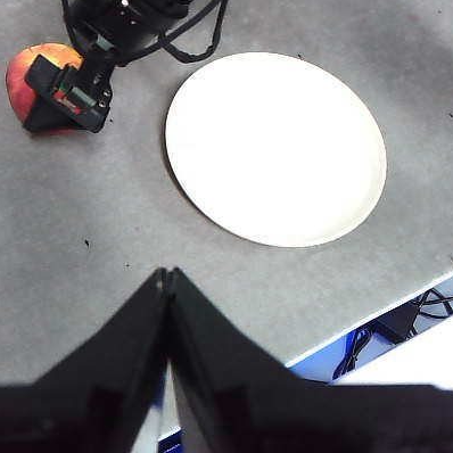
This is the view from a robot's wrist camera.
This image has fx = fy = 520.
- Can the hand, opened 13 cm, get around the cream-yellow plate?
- no
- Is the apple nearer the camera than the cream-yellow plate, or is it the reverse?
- The apple is closest.
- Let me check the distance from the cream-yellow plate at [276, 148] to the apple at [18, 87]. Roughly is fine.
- Estimated: 24 cm.
